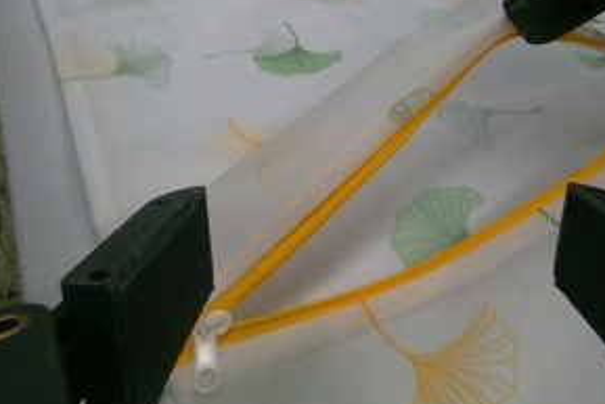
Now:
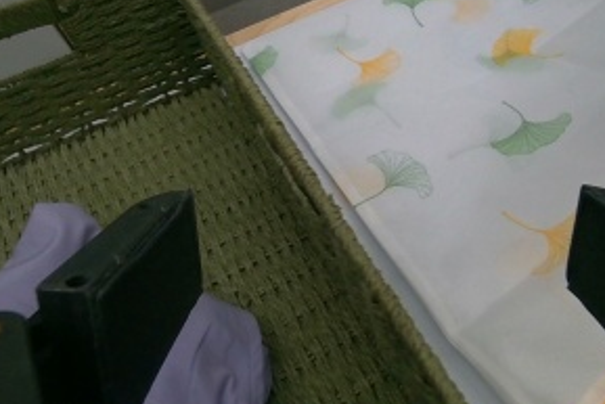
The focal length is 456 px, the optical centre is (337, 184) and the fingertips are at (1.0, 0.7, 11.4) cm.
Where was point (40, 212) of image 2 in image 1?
out of view
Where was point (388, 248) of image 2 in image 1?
[75, 121]
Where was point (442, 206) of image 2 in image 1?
[169, 98]
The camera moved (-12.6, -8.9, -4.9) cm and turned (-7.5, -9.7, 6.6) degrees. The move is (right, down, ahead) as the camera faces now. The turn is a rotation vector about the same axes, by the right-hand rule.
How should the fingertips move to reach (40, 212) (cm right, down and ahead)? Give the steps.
Match in image 1: out of view, so can't triangulate
Estimated depth ≈ 24.3 cm
Right of the camera ≈ -16.0 cm
Down from the camera ≈ 1.5 cm
Offset = (right, down, depth) - fingertips = (-16.0, 1.5, 24.3) - (1.0, 0.7, 11.4) = (-17.0, 0.8, 12.9) cm
Between the fingers? no
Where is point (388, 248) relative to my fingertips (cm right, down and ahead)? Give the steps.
Match in image 1: (75, 121)
Lens distortion: small
With the camera's turn undone = (75, 121) rotated by (7.5, 9.7, -6.6) degrees = (157, 91)
Shift in x = 157 - 388 = -231 px
Pixels from centre = 157 - 337 = -180 px
Depth = (focal length × move right - pixels from centre × move ahead) / shift = (456 × (-12.6) - (-180) × (-4.9)) / (-231) = (-5745.6 - 882) / (-231) = -6627.6 / (-231) = 28.7 cm
Right of the camera = (x - centre x) × depth / focal length = (388 - 337) × 28.7 / 456 = 3.2 cm
Down from the camera = (y - centre y) × depth / focal length = (248 - 184) × 28.7 / 456 = 4.0 cm
Offset = (right, down, depth) - fingertips = (3.2, 4.0, 28.7) - (1.0, 0.7, 11.4) = (2.2, 3.3, 17.3) cm
Between the fingers? no
